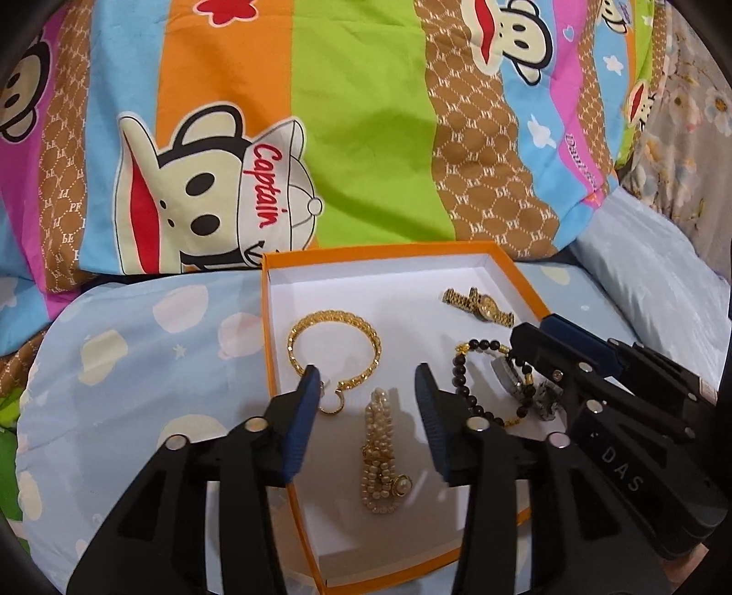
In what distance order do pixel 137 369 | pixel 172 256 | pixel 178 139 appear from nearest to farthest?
pixel 137 369, pixel 178 139, pixel 172 256

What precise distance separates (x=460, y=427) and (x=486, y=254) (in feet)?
0.676

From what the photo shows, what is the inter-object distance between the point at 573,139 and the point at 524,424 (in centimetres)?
51.1

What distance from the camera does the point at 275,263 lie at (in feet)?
0.635

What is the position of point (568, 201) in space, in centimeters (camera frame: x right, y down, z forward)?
(27.5, -13.0, 29.2)

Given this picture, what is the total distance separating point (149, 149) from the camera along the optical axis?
15.8 centimetres

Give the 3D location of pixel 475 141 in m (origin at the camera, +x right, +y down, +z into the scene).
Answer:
(0.127, -0.181, 0.273)

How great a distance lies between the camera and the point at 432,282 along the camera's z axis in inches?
9.11

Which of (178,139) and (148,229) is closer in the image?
(178,139)

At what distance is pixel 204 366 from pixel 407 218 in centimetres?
22.1

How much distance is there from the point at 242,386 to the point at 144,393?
0.070m

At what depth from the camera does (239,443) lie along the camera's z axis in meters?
0.067

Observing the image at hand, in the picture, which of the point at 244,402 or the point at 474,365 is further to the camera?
the point at 474,365

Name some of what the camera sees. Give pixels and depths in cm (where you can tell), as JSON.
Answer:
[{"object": "dark bead bracelet", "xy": [462, 380]}, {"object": "pearl bracelet", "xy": [382, 452]}, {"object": "gold watch", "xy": [478, 304], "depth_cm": 21.2}, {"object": "orange box", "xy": [270, 320]}, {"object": "pale blue pillow", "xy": [649, 284]}, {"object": "silver watch", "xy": [508, 377], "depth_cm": 17.2}]

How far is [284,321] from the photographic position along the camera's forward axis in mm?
184

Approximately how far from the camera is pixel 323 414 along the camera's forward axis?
149 millimetres

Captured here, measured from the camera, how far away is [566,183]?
1.020 feet

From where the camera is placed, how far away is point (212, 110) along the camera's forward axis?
0.604 ft
